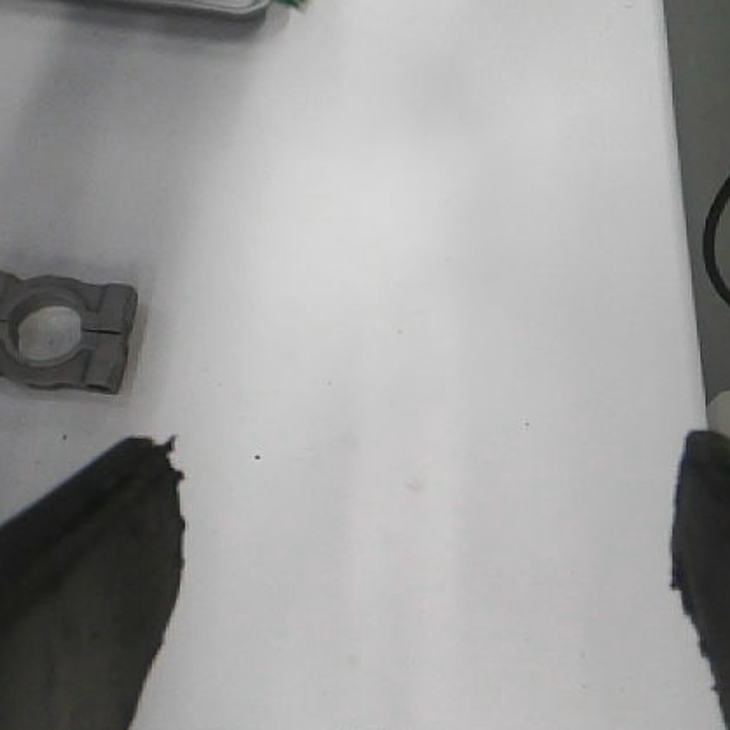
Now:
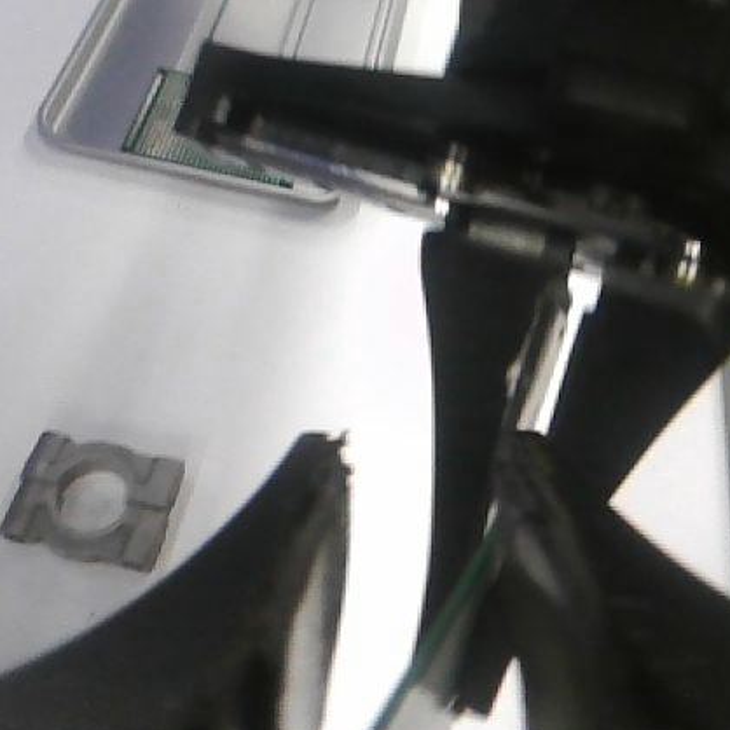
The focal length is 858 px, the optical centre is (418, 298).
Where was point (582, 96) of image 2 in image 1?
moved
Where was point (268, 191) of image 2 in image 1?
[191, 9]
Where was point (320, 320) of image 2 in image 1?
[259, 138]
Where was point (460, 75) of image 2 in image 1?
moved
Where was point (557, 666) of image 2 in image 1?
on the gripper
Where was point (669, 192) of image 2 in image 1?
moved
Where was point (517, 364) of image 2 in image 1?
moved
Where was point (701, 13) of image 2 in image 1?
moved
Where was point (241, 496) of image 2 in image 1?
[198, 316]
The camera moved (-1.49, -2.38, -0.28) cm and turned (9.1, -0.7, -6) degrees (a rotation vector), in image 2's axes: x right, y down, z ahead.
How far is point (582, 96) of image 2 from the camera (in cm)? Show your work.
Same point in image 1: it moved, so can't triangulate
Estimated depth ≈ 12.3 cm
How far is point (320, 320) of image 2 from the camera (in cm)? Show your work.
Same point in image 1: (259, 138)
Lens distortion: small
Without the rotation = (259, 138) rotated by (-9.1, 0.7, 6) degrees = (283, 261)
Parallax in y = 261 - 320 = -59 px
Pixels from centre = 261 - 298 = -37 px
Depth = (focal length · move down - pixels from centre · move ahead) / parallax = (858 · (-2.38) - (-37) · (-0.28)) / (-59) = (-2042.04 - 10.36) / (-59) = -2052.4 / (-59) = 34.8 cm
